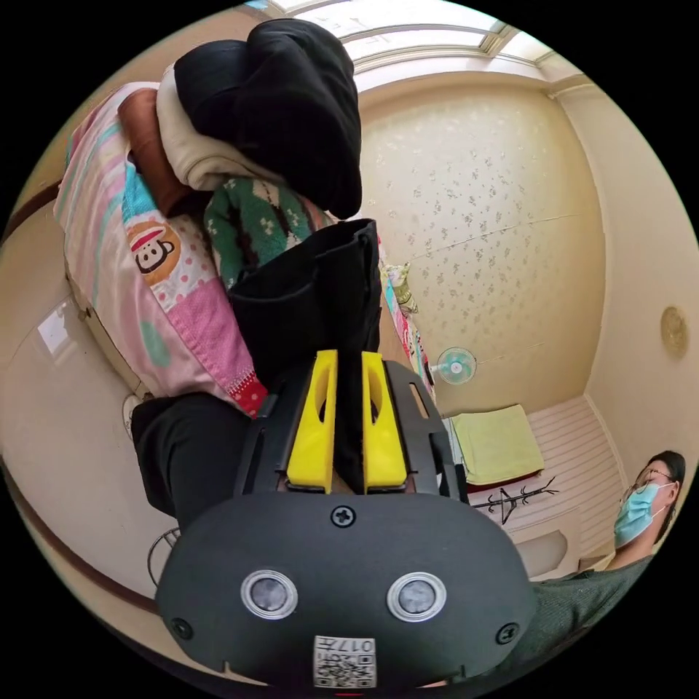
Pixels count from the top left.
From the lens, pixel (239, 388) is about 0.24m away.
Seen from the camera, pixel (435, 226) lies at a depth of 1.43m.
Along the camera's viewing axis, pixel (427, 338) is 2.11m out.
From the look of it, pixel (400, 253) is 1.64m from the camera.
